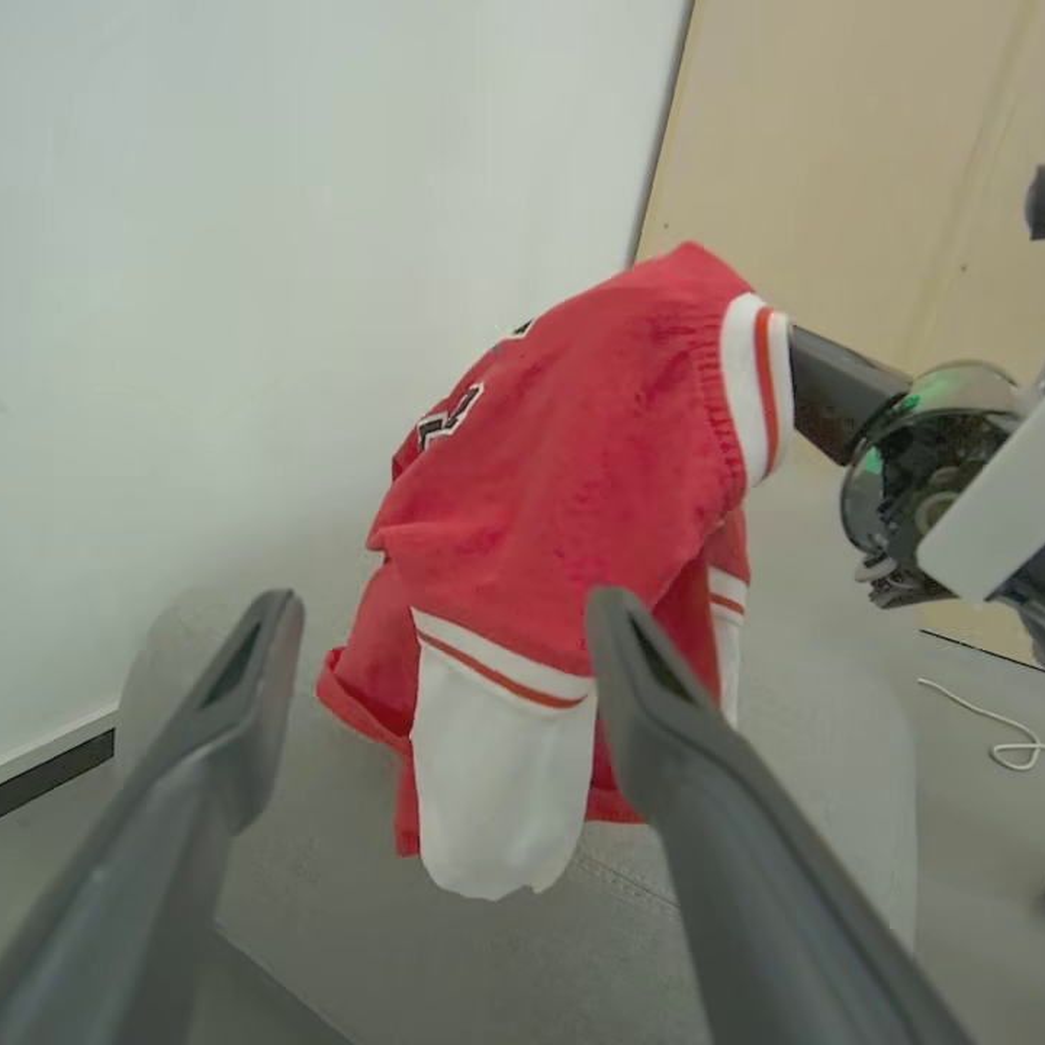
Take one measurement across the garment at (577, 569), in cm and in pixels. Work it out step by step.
Physical size ≈ 12.3 cm
Endpoints: (382, 504), (739, 623)
Apparent size = √((739 - 382)² + (623 - 504)²) = 376 px
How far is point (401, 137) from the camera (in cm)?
88.4
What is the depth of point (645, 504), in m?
0.20
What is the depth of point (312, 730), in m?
0.46
